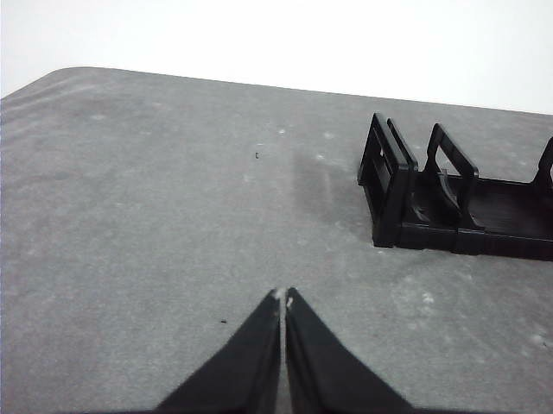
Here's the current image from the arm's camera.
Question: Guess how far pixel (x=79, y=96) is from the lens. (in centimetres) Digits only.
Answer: 57.1

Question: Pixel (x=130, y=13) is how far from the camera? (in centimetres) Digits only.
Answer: 65.0

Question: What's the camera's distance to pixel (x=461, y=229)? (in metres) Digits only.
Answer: 0.336

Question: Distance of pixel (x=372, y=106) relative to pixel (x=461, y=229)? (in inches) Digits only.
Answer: 14.9

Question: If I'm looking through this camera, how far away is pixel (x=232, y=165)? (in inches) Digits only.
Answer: 17.2

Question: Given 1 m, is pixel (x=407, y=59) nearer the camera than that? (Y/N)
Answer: Y.

